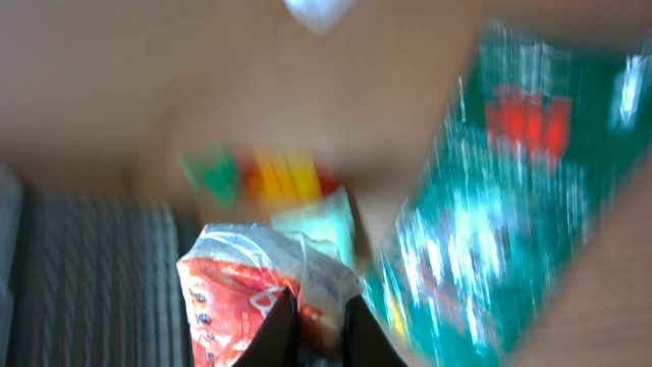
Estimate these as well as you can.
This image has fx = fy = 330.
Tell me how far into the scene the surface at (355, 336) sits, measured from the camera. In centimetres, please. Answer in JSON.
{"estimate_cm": 6.5}
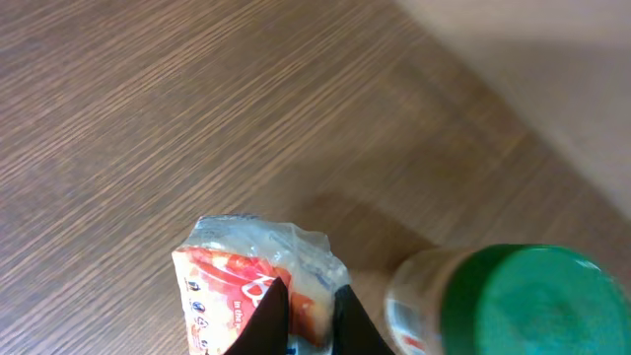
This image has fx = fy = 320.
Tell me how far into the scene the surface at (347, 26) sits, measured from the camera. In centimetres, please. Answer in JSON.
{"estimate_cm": 23.3}
